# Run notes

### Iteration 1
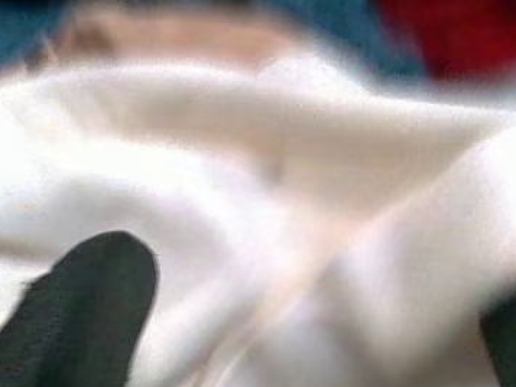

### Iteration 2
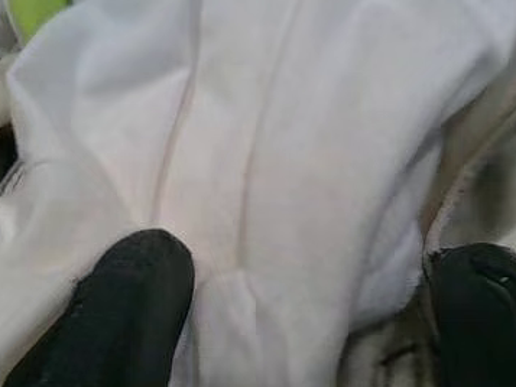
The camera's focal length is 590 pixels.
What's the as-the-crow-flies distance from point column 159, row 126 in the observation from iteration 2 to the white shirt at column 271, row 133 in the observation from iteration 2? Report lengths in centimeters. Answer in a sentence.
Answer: Point column 159, row 126 in the observation from iteration 2 and the white shirt at column 271, row 133 in the observation from iteration 2 are 3.3 centimeters apart.
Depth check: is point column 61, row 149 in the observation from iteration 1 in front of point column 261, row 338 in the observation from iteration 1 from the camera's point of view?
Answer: no
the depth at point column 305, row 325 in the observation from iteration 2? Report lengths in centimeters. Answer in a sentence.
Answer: The depth of point column 305, row 325 in the observation from iteration 2 is 9.2 centimeters.
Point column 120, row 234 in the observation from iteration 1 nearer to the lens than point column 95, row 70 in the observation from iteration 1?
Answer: yes
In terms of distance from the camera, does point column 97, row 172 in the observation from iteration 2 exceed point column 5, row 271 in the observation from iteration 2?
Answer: yes
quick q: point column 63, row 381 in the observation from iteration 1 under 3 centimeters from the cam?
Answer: no
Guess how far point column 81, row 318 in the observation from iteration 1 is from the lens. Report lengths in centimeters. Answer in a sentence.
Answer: The distance from the camera to point column 81, row 318 in the observation from iteration 1 comes out to 7.2 centimeters.
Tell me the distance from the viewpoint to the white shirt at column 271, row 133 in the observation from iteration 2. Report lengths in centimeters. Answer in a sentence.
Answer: The scene depth at the white shirt at column 271, row 133 in the observation from iteration 2 is 12.1 centimeters.
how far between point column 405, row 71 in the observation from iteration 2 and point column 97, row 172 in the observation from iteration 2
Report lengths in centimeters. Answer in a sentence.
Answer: The actual distance between point column 405, row 71 in the observation from iteration 2 and point column 97, row 172 in the observation from iteration 2 is close to 6.8 centimeters.
